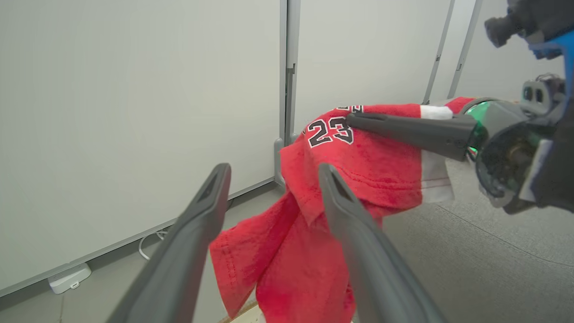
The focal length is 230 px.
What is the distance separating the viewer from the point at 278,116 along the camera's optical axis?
0.831 metres

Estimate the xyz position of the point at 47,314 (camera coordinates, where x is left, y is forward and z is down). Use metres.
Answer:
(0.602, 0.535, 0.387)

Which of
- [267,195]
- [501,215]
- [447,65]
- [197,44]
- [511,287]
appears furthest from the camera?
[447,65]

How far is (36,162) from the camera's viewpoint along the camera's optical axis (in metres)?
0.461

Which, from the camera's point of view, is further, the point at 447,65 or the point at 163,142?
the point at 447,65

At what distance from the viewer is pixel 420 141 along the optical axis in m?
0.149

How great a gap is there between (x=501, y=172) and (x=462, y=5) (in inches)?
61.24

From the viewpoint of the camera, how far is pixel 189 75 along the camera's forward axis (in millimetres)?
588

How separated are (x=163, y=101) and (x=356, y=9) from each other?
2.463 feet

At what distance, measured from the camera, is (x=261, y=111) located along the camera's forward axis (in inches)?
30.57

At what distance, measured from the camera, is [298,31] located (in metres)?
0.728

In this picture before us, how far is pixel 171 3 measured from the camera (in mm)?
496

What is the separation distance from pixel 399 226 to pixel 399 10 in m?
0.992

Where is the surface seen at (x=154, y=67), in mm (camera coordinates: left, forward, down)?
(316, 531, -226)

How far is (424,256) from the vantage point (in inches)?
16.45

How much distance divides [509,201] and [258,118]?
2.347ft

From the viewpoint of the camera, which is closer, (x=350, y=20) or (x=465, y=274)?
(x=465, y=274)

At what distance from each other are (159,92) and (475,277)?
733 mm

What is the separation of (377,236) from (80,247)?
80.3 centimetres

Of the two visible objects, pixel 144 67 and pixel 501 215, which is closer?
pixel 501 215

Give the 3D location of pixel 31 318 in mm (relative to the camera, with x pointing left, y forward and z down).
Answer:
(638, 523, 394)

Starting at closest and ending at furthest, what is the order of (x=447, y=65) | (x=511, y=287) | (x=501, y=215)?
(x=511, y=287), (x=501, y=215), (x=447, y=65)

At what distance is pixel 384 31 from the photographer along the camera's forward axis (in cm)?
98.0
